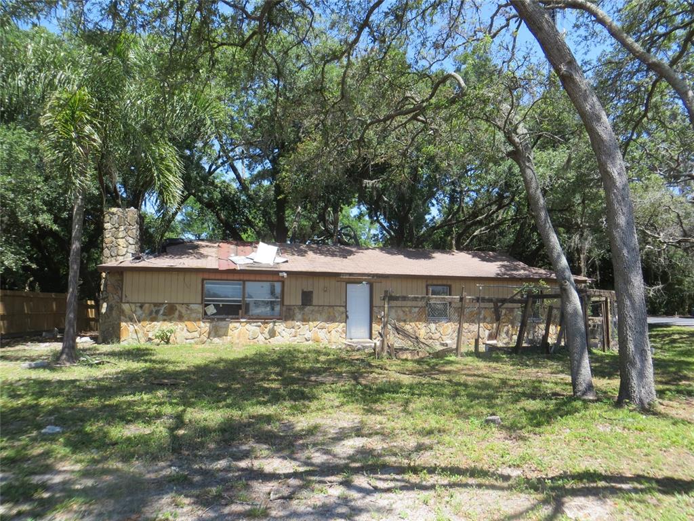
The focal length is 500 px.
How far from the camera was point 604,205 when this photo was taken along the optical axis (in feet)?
58.3

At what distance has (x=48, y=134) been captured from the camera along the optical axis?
9.84 m

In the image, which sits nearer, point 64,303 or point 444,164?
point 444,164

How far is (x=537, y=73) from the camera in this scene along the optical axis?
33.9 feet

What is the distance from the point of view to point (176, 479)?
441cm

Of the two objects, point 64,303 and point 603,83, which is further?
point 64,303

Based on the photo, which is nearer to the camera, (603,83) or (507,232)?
(603,83)

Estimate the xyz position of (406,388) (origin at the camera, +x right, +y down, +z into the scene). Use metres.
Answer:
(1.04, 2.21, 8.56)

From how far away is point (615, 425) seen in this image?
236 inches

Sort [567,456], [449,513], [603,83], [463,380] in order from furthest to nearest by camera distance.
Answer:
[603,83] > [463,380] > [567,456] > [449,513]

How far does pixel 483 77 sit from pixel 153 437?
28.9ft

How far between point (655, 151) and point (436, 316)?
798 centimetres

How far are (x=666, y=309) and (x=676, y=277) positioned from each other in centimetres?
923

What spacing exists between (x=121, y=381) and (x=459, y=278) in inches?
441

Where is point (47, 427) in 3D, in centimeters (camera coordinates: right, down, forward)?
(-345, 192, 571)

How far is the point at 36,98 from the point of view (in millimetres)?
11227

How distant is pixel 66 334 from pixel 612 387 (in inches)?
423

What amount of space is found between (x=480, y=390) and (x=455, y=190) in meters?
16.4

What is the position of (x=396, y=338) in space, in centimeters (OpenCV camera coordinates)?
(131, 204, 1301)

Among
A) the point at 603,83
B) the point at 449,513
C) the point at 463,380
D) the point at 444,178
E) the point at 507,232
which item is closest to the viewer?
the point at 449,513

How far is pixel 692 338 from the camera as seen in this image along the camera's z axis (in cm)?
1722

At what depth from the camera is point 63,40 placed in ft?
34.3

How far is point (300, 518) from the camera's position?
3709 mm
